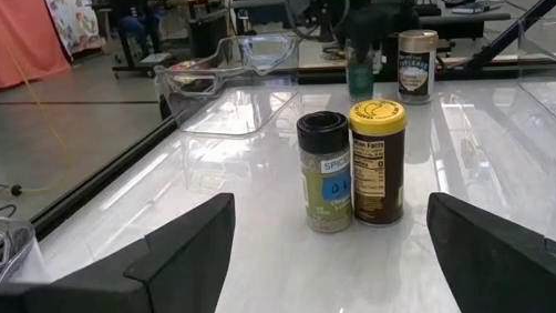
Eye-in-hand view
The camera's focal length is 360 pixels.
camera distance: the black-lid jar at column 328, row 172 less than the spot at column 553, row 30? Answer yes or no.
Yes.
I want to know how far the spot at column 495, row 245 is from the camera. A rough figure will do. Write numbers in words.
Seven centimetres.
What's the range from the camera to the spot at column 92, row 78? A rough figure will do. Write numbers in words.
Five hundred four centimetres.
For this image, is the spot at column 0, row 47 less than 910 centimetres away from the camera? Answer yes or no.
Yes.
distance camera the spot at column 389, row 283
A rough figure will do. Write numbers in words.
Twenty-eight centimetres.
